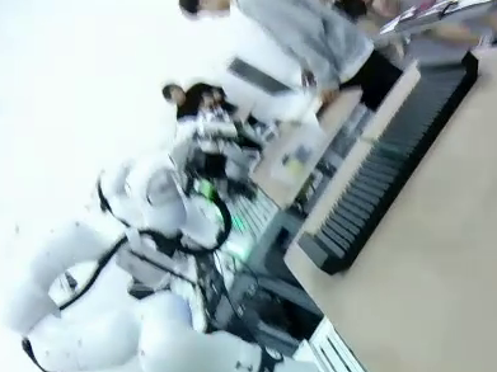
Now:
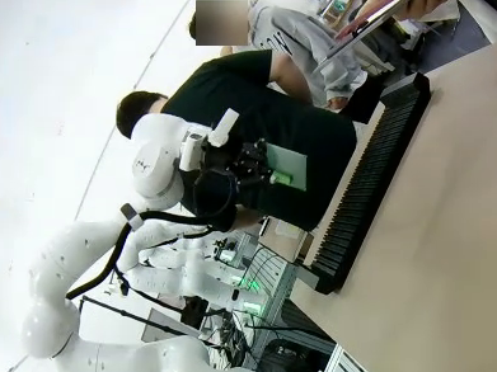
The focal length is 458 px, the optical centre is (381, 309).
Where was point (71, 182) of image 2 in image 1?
[64, 92]
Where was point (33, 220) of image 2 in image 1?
[20, 128]
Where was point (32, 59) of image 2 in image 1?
out of view
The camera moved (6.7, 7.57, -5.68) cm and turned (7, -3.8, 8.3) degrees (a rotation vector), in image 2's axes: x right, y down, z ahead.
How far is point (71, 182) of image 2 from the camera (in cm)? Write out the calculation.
Same point in image 1: (64, 92)
Lens distortion: too large to triangulate
Depth by eye ≈ 405.0 cm
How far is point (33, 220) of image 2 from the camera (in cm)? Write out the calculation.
Same point in image 1: (20, 128)
Lens distortion: too large to triangulate
Depth by eye ≈ 397.3 cm
